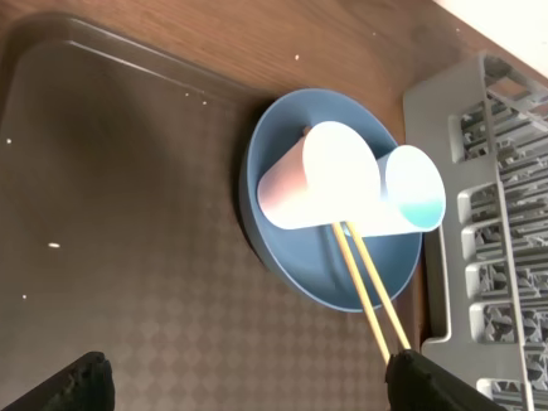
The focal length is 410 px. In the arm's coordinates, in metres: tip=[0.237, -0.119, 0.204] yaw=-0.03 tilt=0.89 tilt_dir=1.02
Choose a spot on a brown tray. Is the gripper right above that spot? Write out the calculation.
Brown tray: pixel (100, 172)
Spot straight below the gripper: (76, 352)
Gap right in the image ≈ 0.001 m
Gap up in the image ≈ 0.128 m
Image right, in the arm's axes = (cos(yaw), sin(yaw)) = (cos(-0.03), sin(-0.03)) = (1.000, -0.030)
Image up, in the arm's axes = (-sin(yaw), cos(yaw)) = (0.030, 1.000)
Move = gap right · image right + gap up · image up = 0.001 · (1.000, -0.030) + 0.128 · (0.030, 1.000) = (0.005, 0.128) m
Goal = tip + move = (0.237, -0.119) + (0.005, 0.128) = (0.242, 0.009) m
Length of the move = √(0.005² + 0.128²) = 0.128 m
Lined up (within 0.02 m)? 0.128 ≥ 0.02, so no
